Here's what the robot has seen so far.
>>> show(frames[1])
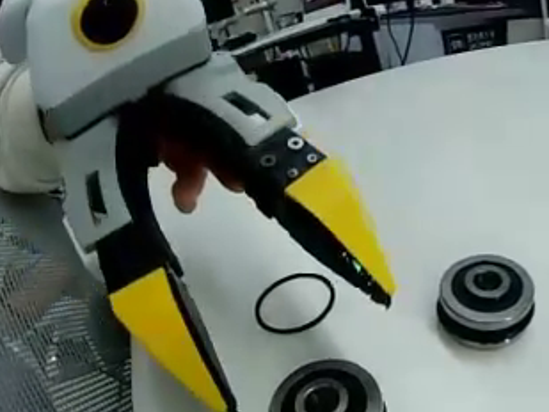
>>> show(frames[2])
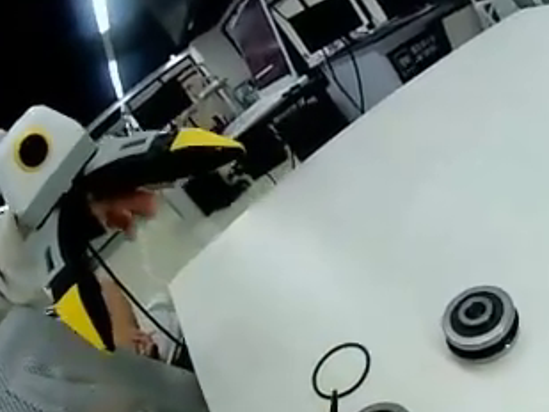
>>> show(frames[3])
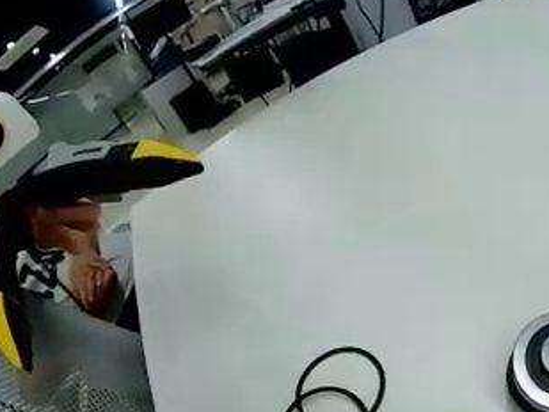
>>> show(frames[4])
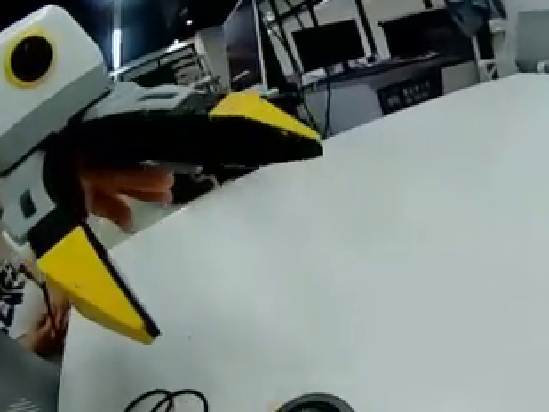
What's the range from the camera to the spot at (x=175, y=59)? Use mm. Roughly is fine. 5590
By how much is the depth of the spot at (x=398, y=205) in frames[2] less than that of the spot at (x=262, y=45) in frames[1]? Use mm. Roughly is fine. 322
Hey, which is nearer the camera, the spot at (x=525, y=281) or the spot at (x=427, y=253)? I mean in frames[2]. spot at (x=525, y=281)
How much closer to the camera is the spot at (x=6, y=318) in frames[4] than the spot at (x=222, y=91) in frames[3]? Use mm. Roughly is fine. 3247
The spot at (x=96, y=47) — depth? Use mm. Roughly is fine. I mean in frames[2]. 4052
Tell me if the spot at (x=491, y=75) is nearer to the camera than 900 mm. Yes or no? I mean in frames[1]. yes
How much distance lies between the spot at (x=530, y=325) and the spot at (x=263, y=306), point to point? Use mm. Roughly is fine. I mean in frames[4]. 176
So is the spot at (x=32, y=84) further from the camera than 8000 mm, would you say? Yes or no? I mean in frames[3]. no
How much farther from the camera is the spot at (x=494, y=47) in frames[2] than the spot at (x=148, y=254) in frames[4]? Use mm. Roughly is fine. 173
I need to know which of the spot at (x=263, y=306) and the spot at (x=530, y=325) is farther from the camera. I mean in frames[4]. spot at (x=263, y=306)
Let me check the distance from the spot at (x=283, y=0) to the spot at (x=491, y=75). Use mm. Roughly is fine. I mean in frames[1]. 5560
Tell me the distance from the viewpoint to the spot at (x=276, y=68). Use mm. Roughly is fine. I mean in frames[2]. 858
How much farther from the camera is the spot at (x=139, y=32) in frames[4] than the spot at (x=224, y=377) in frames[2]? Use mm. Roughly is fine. 4585
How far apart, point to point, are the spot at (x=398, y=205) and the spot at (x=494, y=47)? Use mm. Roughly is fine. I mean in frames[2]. 549
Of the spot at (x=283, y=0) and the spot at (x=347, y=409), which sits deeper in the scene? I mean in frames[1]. spot at (x=283, y=0)
